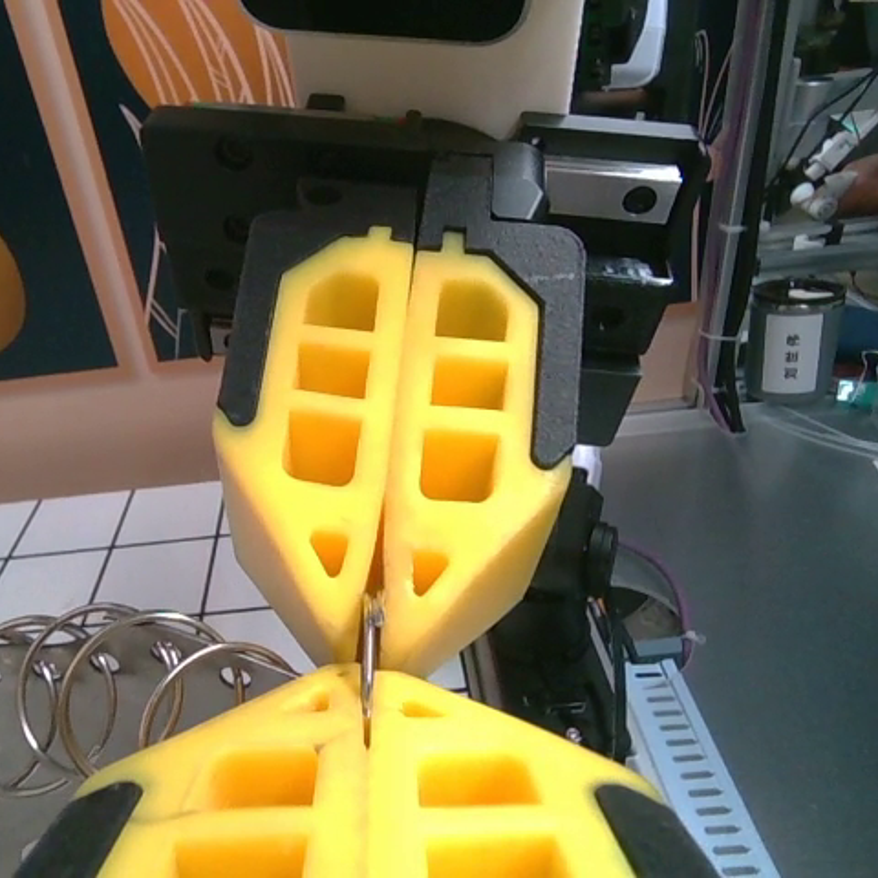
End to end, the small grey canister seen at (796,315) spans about 12.5 centimeters.
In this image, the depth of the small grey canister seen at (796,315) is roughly 69.1 centimeters.
